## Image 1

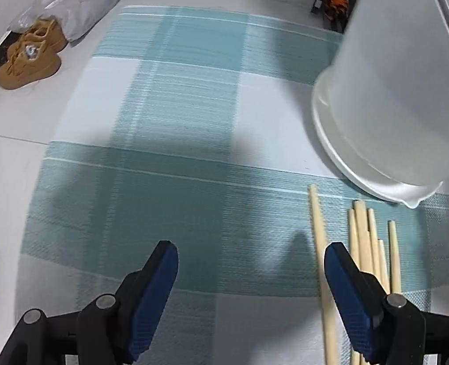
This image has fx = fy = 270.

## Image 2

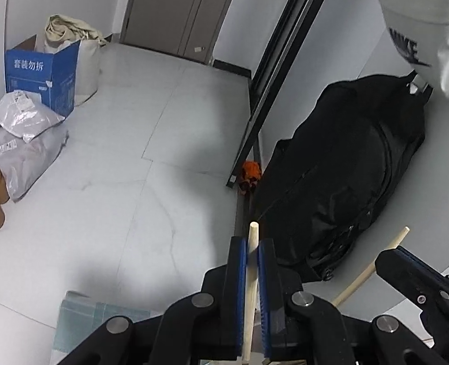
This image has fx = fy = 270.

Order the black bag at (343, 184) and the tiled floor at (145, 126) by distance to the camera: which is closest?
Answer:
The nearer one is the black bag.
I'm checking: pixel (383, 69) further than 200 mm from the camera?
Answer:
yes
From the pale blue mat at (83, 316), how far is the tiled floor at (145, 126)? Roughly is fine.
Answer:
It's about 1149 mm.
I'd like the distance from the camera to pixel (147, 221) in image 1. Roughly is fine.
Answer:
It's about 139 mm away.
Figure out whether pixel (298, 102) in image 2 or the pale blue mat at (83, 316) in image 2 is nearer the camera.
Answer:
The pale blue mat at (83, 316) in image 2, I think.
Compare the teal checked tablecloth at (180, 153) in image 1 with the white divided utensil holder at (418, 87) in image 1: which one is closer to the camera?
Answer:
The white divided utensil holder is closest.
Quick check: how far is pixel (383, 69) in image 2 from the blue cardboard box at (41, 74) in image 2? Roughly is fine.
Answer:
~1188 mm
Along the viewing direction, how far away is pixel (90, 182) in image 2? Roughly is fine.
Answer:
Looks like 963 mm.
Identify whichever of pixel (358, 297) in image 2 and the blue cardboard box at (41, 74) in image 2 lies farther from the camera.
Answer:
I think the blue cardboard box at (41, 74) in image 2.
